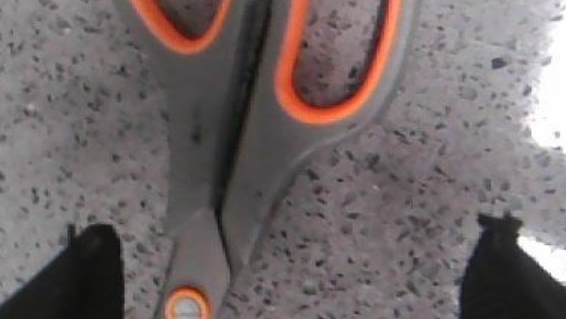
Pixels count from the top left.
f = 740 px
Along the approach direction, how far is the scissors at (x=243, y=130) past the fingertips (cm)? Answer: Approximately 6.4 centimetres
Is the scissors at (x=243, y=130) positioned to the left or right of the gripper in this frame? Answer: Left
